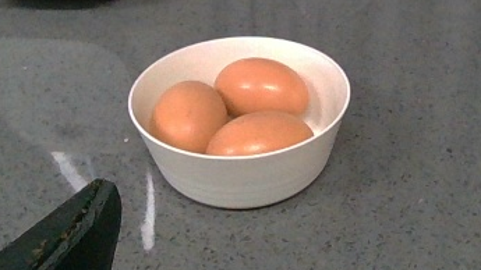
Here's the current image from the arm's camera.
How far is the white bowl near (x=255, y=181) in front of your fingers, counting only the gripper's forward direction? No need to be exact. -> Still 13 cm.
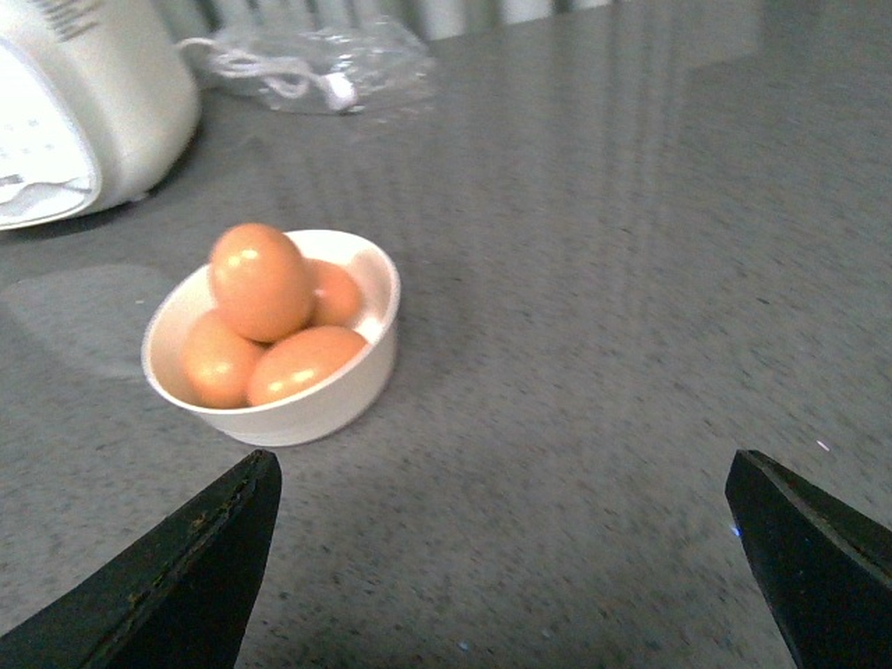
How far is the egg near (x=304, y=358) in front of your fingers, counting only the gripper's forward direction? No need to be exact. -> Still 12 cm.
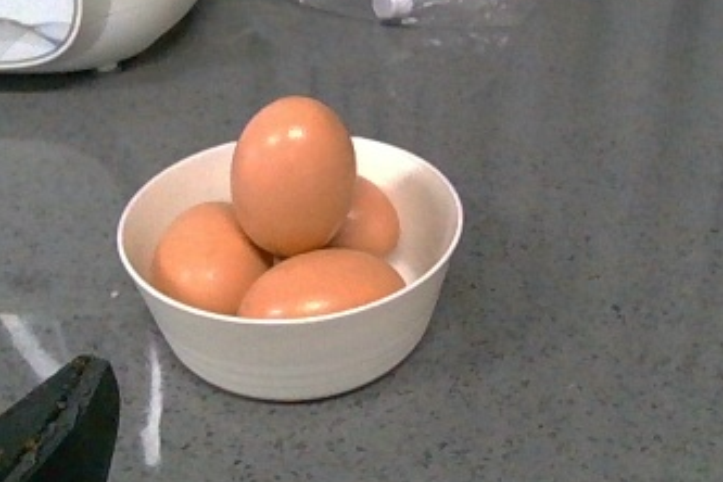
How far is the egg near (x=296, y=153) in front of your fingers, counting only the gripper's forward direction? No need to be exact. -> Still 17 cm.
